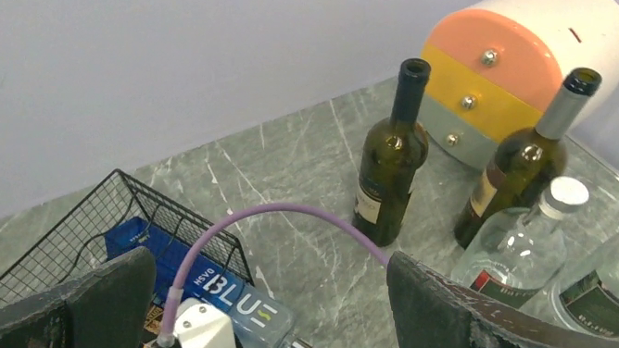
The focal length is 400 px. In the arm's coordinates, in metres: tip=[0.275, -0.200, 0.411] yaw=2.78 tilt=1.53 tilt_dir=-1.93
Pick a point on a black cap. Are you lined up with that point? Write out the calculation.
Black cap: at (583, 80)
Where the gripper would land, going straight down: below the picture
Gap right in the picture ~ 0.276 m
Gap up in the picture ~ 0.242 m
Picture right, in the arm's axes = (cos(yaw), sin(yaw)) = (cos(2.78), sin(2.78)) = (-0.935, 0.354)
Picture up, in the arm's axes = (-sin(yaw), cos(yaw)) = (-0.354, -0.935)
Move = gap right * picture right + gap up * picture up = 0.276 * (-0.935, 0.354) + 0.242 * (-0.354, -0.935) = (-0.344, -0.129) m
New position = tip + move = (0.275, -0.200) + (-0.344, -0.129) = (-0.069, -0.329) m
Length of the move = sqrt((-0.344)**2 + (-0.129)**2) = 0.367 m
Lined up (within 0.02 m)? 0.367 >= 0.02, so no
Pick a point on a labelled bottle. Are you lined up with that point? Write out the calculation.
Labelled bottle: at (514, 255)
Where the gripper would land, going straight down: below the picture
Gap right in the picture ~ 0.249 m
Gap up in the picture ~ 0.147 m
Picture right, in the arm's axes = (cos(yaw), sin(yaw)) = (cos(2.78), sin(2.78)) = (-0.935, 0.354)
Picture up, in the arm's axes = (-sin(yaw), cos(yaw)) = (-0.354, -0.935)
Move = gap right * picture right + gap up * picture up = 0.249 * (-0.935, 0.354) + 0.147 * (-0.354, -0.935) = (-0.285, -0.049) m
New position = tip + move = (0.275, -0.200) + (-0.285, -0.049) = (-0.010, -0.249) m
Length of the move = sqrt((-0.285)**2 + (-0.049)**2) = 0.289 m
Lined up (within 0.02 m)? 0.289 >= 0.02, so no
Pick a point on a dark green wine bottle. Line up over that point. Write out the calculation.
Dark green wine bottle: at (397, 142)
Where the gripper would land, going straight down: below the picture
Gap right in the picture ~ 0.124 m
Gap up in the picture ~ 0.252 m
Picture right, in the arm's axes = (cos(yaw), sin(yaw)) = (cos(2.78), sin(2.78)) = (-0.935, 0.354)
Picture up, in the arm's axes = (-sin(yaw), cos(yaw)) = (-0.354, -0.935)
Move = gap right * picture right + gap up * picture up = 0.124 * (-0.935, 0.354) + 0.252 * (-0.354, -0.935) = (-0.205, -0.192) m
New position = tip + move = (0.275, -0.200) + (-0.205, -0.192) = (0.070, -0.392) m
Length of the move = sqrt((-0.205)**2 + (-0.192)**2) = 0.281 m
Lined up before moving (within 0.02 m)? 0.281 >= 0.02, so no
